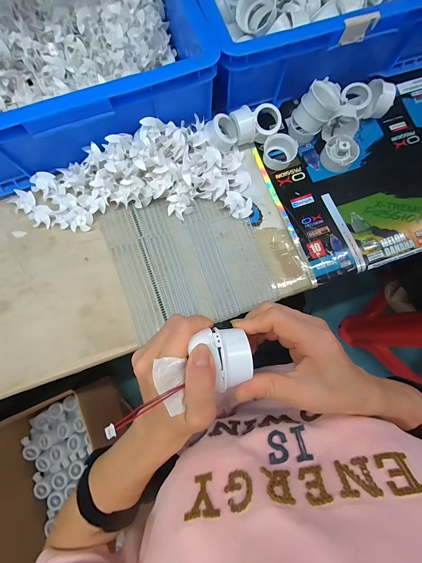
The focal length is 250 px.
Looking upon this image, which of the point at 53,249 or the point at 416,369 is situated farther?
the point at 416,369

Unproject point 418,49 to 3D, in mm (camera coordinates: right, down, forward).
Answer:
(351, -391, 424)

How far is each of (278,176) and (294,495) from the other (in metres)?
0.417

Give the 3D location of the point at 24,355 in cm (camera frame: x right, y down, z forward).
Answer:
(-26.8, 10.7, 36.0)

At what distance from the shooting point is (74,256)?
39.4 centimetres

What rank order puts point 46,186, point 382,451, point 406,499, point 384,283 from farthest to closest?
point 384,283, point 46,186, point 382,451, point 406,499

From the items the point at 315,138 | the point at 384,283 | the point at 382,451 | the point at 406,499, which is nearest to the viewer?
the point at 406,499

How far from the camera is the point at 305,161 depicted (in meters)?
0.433

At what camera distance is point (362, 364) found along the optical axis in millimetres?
1042

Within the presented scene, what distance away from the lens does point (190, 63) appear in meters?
0.332

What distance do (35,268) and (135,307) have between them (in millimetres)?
172

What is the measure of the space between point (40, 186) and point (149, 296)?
0.246 meters

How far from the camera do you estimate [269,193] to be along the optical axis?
42.0cm

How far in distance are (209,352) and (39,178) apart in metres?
0.401

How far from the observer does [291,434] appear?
0.214m

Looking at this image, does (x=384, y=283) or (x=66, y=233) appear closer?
(x=66, y=233)

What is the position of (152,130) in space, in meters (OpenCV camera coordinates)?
(-0.086, -0.221, 0.367)

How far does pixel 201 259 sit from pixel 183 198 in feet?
0.321

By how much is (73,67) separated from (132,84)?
19.1 centimetres

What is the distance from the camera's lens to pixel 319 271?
38.5cm

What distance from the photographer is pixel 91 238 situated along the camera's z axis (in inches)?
15.81

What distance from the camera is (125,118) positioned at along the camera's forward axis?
39.1cm
